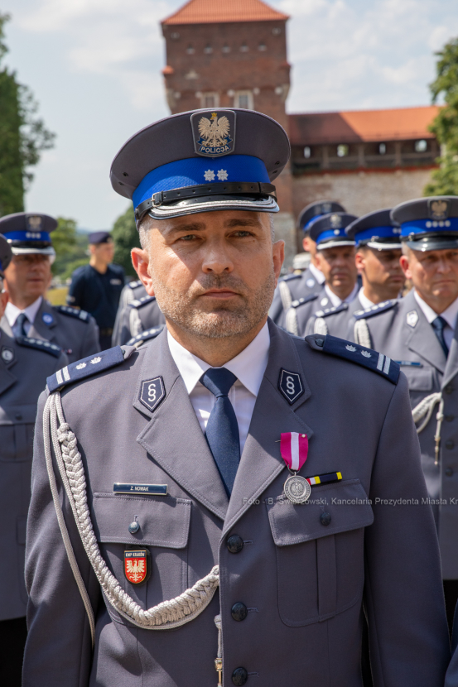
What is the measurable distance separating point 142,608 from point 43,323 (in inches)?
159

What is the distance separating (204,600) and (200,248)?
2.77ft

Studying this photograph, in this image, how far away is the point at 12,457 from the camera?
3759mm

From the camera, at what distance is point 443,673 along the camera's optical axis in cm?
188

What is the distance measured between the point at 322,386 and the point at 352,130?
49.1 m

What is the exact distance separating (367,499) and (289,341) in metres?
0.49

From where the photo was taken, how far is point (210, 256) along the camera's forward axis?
6.39 feet

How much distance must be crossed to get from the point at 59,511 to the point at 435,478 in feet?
8.63

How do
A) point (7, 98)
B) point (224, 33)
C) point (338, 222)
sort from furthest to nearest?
point (224, 33)
point (7, 98)
point (338, 222)

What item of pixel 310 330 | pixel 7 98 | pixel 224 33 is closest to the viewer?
pixel 310 330

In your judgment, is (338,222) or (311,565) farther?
(338,222)

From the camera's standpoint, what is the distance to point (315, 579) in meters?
1.87

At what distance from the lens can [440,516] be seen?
407 centimetres

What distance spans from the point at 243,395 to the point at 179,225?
0.47 m

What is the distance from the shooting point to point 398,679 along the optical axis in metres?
1.88

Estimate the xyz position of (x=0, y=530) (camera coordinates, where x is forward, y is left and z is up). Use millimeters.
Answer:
(3718, 1069, -873)

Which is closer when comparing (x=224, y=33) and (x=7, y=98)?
(x=7, y=98)

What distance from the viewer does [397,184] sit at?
4809cm

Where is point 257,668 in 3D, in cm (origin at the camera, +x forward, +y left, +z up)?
(181, -7, -74)

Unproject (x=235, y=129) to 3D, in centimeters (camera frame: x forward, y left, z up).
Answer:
(205, -2, 55)

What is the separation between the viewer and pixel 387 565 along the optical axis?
195cm

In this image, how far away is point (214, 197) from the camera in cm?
197

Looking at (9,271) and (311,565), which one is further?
(9,271)
